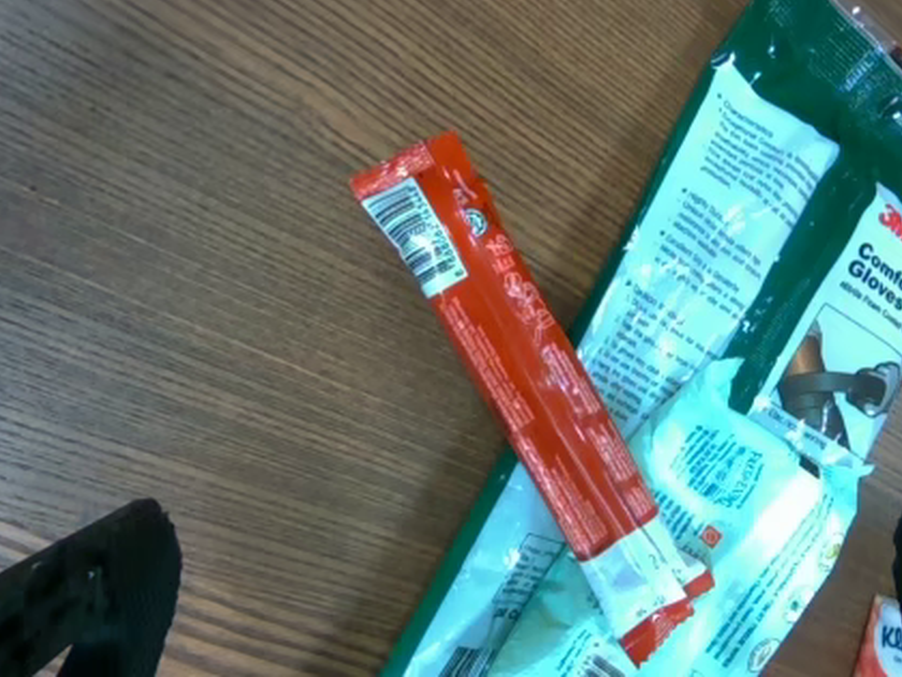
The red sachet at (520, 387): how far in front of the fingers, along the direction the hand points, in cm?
Approx. 8.9 centimeters.
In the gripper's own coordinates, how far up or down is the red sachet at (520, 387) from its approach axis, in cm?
3.5 centimeters down.
